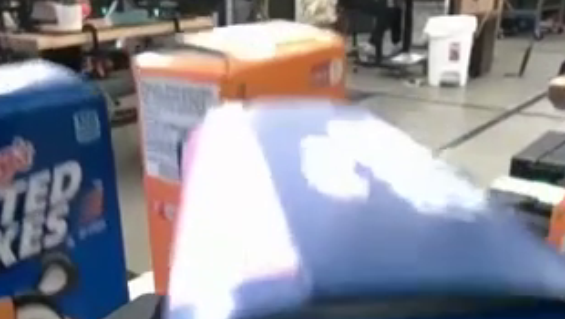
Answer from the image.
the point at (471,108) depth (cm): 472
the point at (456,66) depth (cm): 557
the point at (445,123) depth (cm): 434
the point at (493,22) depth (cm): 596
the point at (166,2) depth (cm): 386
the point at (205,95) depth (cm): 18
